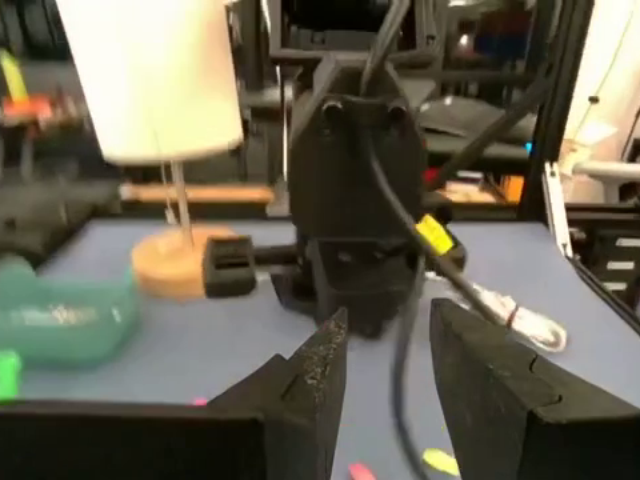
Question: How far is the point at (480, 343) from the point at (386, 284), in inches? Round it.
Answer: 6 inches

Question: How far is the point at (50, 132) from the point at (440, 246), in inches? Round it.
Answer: 82 inches

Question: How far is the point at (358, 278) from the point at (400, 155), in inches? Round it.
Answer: 3 inches

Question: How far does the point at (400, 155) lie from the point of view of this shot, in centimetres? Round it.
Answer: 19 centimetres

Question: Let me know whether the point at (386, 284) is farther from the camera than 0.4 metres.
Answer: nope

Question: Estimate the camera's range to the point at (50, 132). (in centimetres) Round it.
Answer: 191 centimetres

